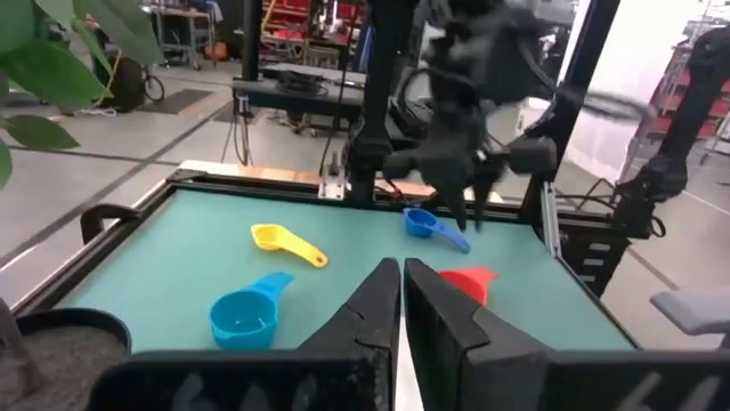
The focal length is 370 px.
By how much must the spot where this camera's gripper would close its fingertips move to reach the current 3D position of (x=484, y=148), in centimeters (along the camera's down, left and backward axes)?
(-8.0, -10.8, -26.5)

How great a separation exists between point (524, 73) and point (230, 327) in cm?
39.5

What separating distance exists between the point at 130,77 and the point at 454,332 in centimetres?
546.9

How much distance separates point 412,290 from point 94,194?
9.941 feet

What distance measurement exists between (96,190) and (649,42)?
4197 mm

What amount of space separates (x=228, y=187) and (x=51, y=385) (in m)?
0.53

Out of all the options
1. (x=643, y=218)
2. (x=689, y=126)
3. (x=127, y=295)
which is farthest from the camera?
(x=643, y=218)

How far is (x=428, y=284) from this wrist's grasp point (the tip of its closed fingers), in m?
0.02

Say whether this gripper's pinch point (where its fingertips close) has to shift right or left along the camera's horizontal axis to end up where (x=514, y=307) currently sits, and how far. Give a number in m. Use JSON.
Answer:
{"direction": "right", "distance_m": 0.204}

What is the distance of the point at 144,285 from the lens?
46.8 cm

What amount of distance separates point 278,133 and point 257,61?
116.35 inches

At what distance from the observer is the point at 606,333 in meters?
0.52

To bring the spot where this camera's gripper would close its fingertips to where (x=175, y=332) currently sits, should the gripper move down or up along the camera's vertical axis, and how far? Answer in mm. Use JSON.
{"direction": "down", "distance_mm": 119}

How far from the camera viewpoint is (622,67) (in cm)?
301.5

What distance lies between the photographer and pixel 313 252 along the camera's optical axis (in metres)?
0.57

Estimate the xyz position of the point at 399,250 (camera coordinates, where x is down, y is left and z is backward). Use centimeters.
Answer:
(7.0, -5.4, -63.3)

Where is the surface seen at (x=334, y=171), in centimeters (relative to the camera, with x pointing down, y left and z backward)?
(-8.5, 7.5, -83.8)

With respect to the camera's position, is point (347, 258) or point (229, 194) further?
point (229, 194)

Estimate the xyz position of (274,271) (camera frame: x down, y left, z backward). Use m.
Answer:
(0.090, 0.136, -0.537)

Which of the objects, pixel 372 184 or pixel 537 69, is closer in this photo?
pixel 537 69

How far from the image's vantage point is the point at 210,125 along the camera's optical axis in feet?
13.47

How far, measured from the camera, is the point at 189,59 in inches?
216.95

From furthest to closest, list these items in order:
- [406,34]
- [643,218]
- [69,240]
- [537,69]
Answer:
[69,240] → [643,218] → [406,34] → [537,69]

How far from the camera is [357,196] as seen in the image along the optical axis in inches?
29.32

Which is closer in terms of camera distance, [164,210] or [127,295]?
[127,295]

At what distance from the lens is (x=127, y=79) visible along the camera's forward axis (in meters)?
4.37

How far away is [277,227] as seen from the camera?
59.9 centimetres
